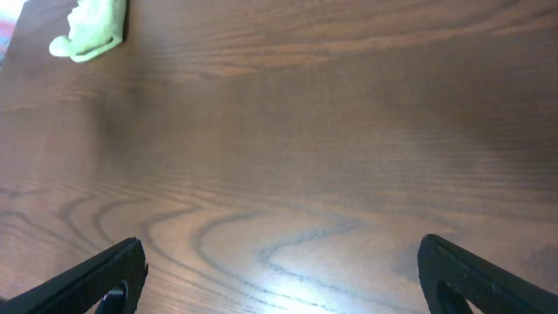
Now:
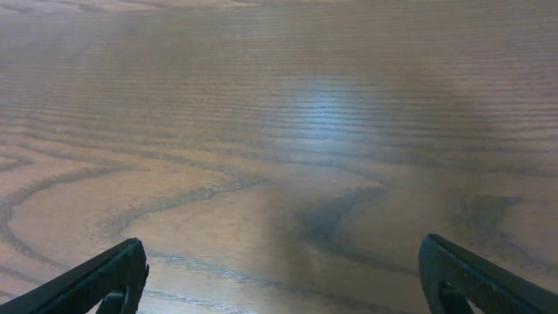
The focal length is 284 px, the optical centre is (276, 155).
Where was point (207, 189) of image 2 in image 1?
[320, 230]
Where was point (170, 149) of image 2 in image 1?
[289, 198]
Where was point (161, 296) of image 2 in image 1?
[300, 301]
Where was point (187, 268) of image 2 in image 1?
[315, 285]
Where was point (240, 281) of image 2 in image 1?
[351, 296]
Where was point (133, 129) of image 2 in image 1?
[260, 182]
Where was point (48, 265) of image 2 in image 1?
[229, 276]
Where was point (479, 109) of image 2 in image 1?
out of view
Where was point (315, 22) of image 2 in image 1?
[392, 73]
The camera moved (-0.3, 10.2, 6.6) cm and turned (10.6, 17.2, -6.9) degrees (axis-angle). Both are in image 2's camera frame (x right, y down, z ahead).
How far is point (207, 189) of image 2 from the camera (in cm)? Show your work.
Match in image 1: (320, 230)
Lens distortion: small
Corrected for the turn = (320, 230) rotated by (-10.6, -17.2, 6.9) degrees = (221, 290)
Parallax in y = 290 - 189 = 101 px
Pixels from centre = 290 - 155 = 135 px
Depth = (focal length * move down - pixels from centre * move ahead) / parallax = (284 * 10.2 - 135 * 6.6) / 101 = (2896.8 - 891) / 101 = 2005.8 / 101 = 19.9 cm
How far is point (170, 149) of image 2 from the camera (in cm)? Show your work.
Match in image 1: (289, 198)
Lens distortion: small
Corrected for the turn = (289, 198) rotated by (-10.6, -17.2, 6.9) degrees = (191, 253)
Parallax in y = 253 - 149 = 104 px
Pixels from centre = 253 - 155 = 98 px
Depth = (focal length * move down - pixels from centre * move ahead) / parallax = (284 * 10.2 - 98 * 6.6) / 104 = (2896.8 - 646.8) / 104 = 2250 / 104 = 21.6 cm
